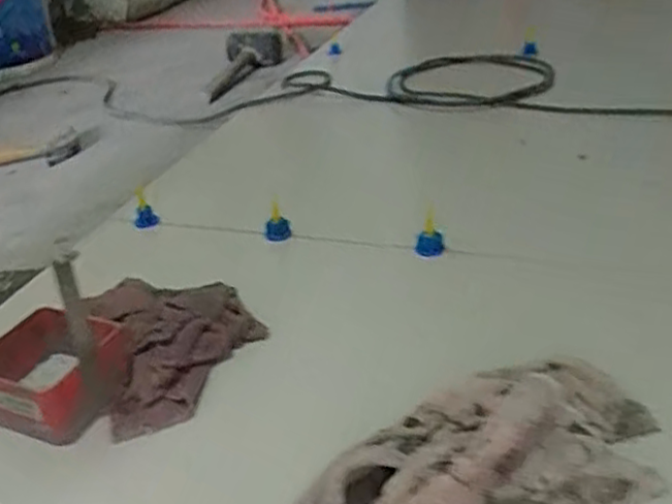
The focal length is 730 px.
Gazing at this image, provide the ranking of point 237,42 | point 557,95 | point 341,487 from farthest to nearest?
point 237,42
point 557,95
point 341,487

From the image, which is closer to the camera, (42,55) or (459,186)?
(459,186)

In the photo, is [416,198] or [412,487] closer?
[412,487]

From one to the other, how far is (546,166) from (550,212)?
9.3 cm

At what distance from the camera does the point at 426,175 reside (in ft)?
3.505

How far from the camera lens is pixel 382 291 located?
0.904 m

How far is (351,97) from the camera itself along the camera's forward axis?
1.037 m

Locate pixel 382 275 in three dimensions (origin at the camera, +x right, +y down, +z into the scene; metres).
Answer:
(0.055, 0.028, 0.881)

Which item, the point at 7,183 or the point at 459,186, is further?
the point at 459,186

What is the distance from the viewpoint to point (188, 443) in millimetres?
590

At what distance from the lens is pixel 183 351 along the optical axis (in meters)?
0.640

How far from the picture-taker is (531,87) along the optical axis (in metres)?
1.016

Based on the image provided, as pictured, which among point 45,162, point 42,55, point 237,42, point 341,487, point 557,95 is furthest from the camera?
point 42,55

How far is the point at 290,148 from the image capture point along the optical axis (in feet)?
4.165

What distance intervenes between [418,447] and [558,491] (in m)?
0.093

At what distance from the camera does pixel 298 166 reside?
1.275 m

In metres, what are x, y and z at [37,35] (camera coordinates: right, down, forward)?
(-0.657, -0.477, 1.585)

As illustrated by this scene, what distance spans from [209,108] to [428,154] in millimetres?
566

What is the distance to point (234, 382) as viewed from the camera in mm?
1057

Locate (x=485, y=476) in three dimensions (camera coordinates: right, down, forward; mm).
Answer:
(96, 145, 480)

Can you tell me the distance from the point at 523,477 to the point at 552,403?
6.7cm

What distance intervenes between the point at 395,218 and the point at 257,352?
0.344m

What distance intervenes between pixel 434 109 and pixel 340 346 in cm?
33.2
